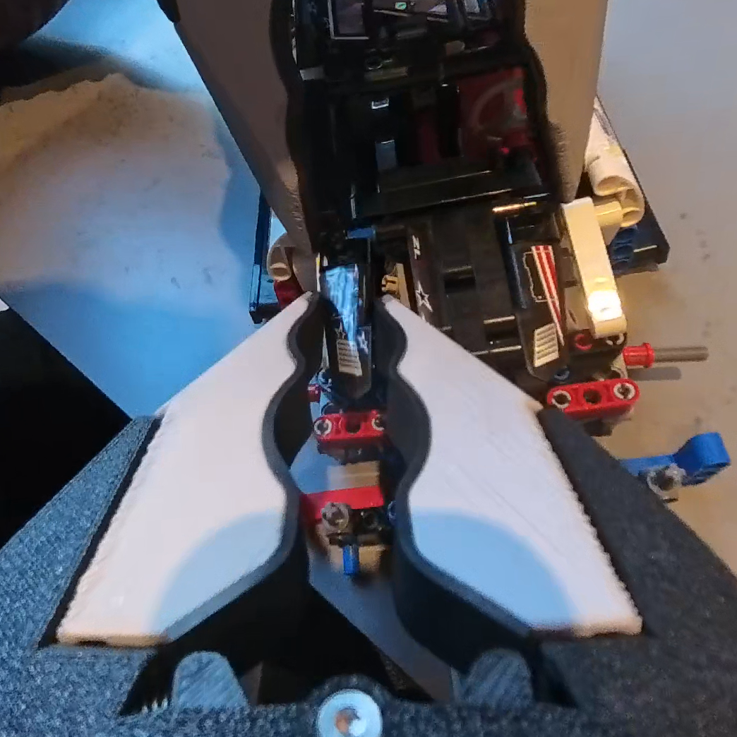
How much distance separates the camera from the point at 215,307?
21.9cm

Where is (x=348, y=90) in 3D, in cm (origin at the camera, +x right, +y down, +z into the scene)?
(-0.6, -8.0, 16.2)

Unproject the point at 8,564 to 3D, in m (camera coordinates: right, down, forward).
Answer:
(-0.045, 0.024, 0.069)

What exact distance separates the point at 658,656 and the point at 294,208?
0.122 m

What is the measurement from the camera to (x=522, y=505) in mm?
80

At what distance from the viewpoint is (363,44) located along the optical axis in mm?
165

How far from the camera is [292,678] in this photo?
0.160 metres

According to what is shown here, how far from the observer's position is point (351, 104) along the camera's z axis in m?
0.167

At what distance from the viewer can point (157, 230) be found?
9.56 inches

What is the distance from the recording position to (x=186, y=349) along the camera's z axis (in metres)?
0.212

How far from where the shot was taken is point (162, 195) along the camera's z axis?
0.253m

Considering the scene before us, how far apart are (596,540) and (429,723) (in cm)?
3.5

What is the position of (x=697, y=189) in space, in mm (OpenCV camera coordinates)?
(118, -65, 209)

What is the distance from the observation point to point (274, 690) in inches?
6.26

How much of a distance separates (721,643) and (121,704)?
6.4cm
